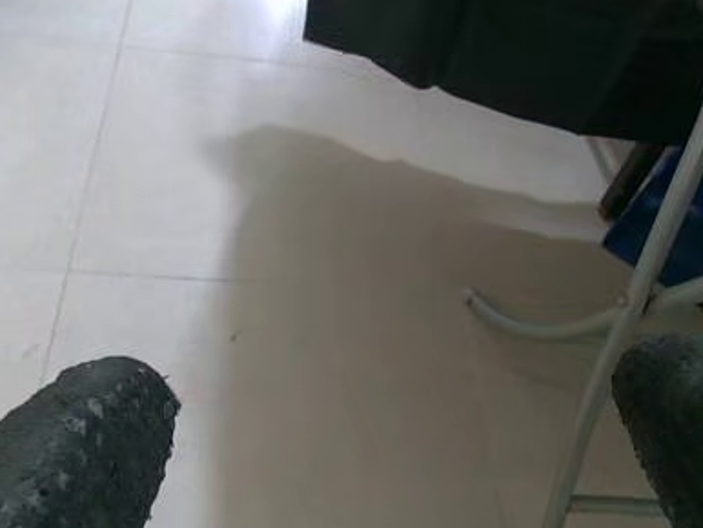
Between point (102, 111) and point (494, 33), the one lying at greater depth is point (102, 111).
Relative to the camera, point (656, 246) sits at a depth of 24.7 inches.
The distance from point (204, 394) to point (494, 33) is 20.9 inches.
Along the camera's viewing axis, point (243, 172) is 44.1 inches out.
In camera coordinates, point (439, 70) has a depth of 35.4 inches.
